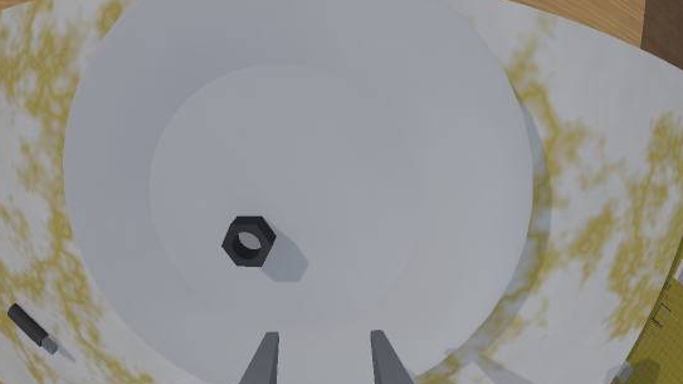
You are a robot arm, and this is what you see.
Relative to the camera, is the nut near 240,249 farther off than the surface at 580,336? (yes/no)
No
please estimate depth for the plate near 305,146
It's about 13.7 centimeters away.
Along the viewing direction, how far away is the surface at 408,367?
Roughly 15.6 centimeters.
What depth would a depth sensor at the camera report for the plug near 32,329?
17.1 centimeters, roughly.
Please tell me the depth of the surface at 370,92 as seen from the camera.
I'd estimate 12.9 centimeters.
How much further from the camera does the surface at 494,340 appear to be than the surface at 253,253?
2.4 centimeters behind.
From the camera, how far is the surface at 122,258?
14.6 centimeters from the camera.
